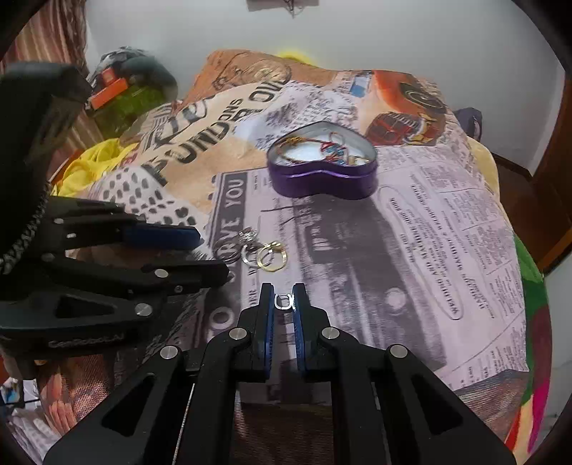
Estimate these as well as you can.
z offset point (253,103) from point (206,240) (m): 0.13
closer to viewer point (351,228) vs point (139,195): point (351,228)
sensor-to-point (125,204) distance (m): 0.18
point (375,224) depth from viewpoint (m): 0.15
